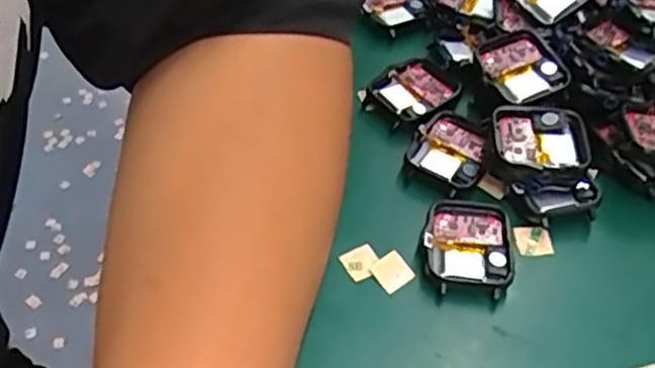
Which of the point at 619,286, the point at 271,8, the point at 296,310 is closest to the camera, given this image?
the point at 296,310

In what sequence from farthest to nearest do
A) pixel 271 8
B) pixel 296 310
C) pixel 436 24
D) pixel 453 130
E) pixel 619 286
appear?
pixel 436 24 > pixel 453 130 > pixel 619 286 > pixel 271 8 > pixel 296 310

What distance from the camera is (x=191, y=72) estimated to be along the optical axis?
0.856 ft

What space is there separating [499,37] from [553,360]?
7.05 inches

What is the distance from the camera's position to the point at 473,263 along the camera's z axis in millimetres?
300

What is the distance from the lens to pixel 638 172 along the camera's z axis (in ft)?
1.08

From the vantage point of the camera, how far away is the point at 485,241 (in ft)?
1.01

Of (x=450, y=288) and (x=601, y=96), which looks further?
(x=601, y=96)

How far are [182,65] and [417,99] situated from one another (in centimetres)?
13.8

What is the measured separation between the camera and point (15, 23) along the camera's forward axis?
24.7 cm

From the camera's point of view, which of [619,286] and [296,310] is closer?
[296,310]

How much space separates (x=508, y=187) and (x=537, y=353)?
0.08 metres

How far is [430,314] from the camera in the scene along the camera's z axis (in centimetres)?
29.4

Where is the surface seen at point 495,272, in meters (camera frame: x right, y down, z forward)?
(0.072, 0.038, 0.296)

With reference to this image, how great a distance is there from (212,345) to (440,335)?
0.11 meters

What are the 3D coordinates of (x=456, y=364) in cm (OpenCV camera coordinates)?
(5.2, 7.2, 27.9)

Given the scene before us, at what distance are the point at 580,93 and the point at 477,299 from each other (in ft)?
0.40

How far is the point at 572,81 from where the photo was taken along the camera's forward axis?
34.3 cm

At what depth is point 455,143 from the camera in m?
0.35

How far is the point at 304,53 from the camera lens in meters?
0.28

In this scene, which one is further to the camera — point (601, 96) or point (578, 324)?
point (601, 96)

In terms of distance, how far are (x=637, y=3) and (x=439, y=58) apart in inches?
4.09

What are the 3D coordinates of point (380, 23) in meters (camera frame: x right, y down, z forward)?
(0.031, -0.093, 0.402)
